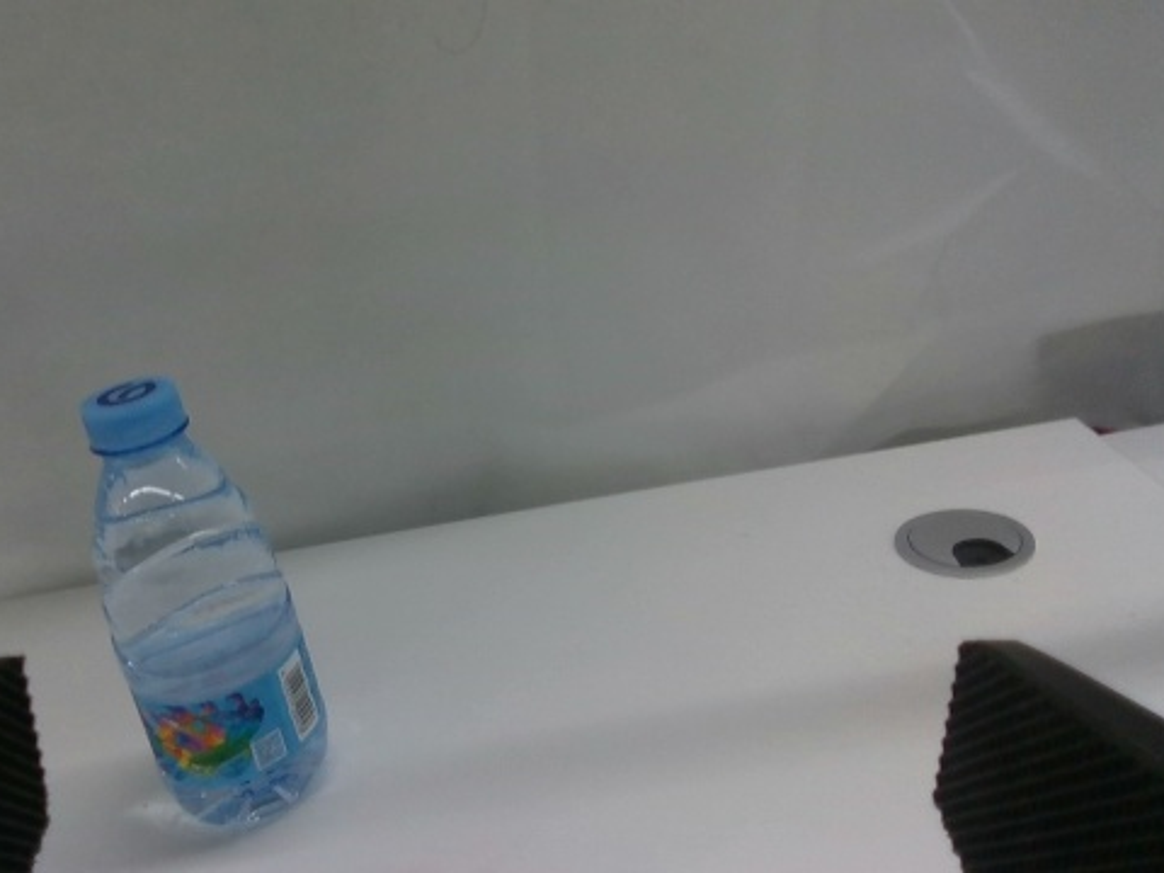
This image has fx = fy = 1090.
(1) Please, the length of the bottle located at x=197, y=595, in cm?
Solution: 16.7 cm
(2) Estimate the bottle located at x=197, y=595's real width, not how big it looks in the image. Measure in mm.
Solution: 60 mm
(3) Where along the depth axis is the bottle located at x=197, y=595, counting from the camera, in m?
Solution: 0.370 m
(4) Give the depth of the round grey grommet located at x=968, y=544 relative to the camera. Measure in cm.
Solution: 48.8 cm
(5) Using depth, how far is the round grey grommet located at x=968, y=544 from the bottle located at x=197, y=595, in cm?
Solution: 33.7 cm
